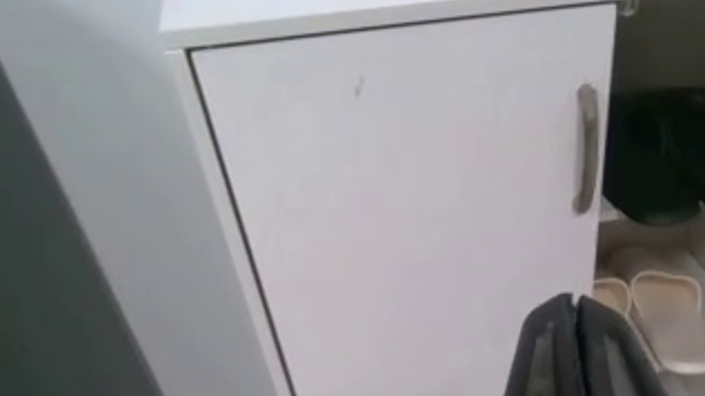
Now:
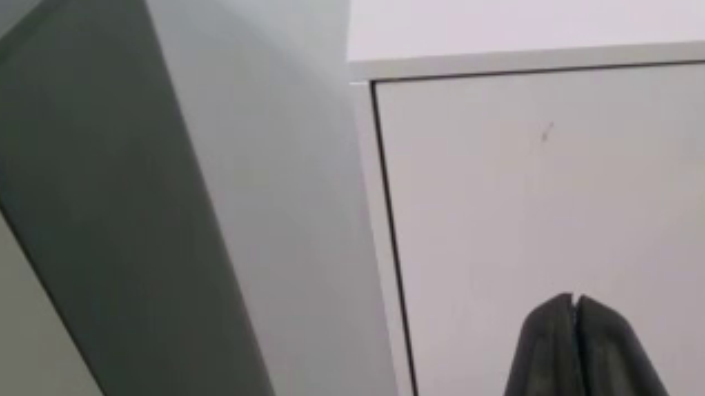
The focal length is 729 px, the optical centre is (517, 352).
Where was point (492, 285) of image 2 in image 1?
[334, 238]
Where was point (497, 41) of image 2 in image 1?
[300, 7]
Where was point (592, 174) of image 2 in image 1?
[408, 125]
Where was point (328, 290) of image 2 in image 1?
[199, 280]
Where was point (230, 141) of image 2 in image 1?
[78, 137]
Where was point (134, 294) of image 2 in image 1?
out of view
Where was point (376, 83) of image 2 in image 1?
[192, 51]
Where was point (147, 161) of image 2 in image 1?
out of view
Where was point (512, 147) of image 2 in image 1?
[330, 104]
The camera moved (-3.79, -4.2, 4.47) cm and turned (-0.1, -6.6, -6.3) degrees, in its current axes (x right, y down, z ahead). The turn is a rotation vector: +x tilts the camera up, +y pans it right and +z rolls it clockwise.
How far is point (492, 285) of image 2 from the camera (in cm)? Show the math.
Same point in image 1: (334, 238)
Lens distortion: small
With the camera's turn undone = (334, 238) rotated by (0.1, 6.6, 6.3) degrees = (434, 225)
Disparity in y = 225 − 285 = -60 px
Pixels from centre = 225 − 352 = -127 px
Depth = (focal length × move down − pixels from centre × move ahead) ÷ disparity = (729 × (-4.2) − (-127) × 4.47) ÷ (-60) = (-3061.8 − (-567.69)) ÷ (-60) = -2494.11 ÷ (-60) = 41.6 cm
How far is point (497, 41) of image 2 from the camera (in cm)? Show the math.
Same point in image 1: (300, 7)
Lens distortion: small
With the camera's turn undone = (300, 7) rotated by (0.1, 6.6, 6.3) degrees = (426, -3)
Disparity in x = 426 − 497 = -71 px
Pixels from centre = 426 − 517 = -91 px
Depth = (focal length × move right − pixels from centre × move ahead) ÷ disparity = (729 × (-3.79) − (-91) × 4.47) ÷ (-71) = (-2762.91 − (-406.77)) ÷ (-71) = -2356.14 ÷ (-71) = 33.2 cm
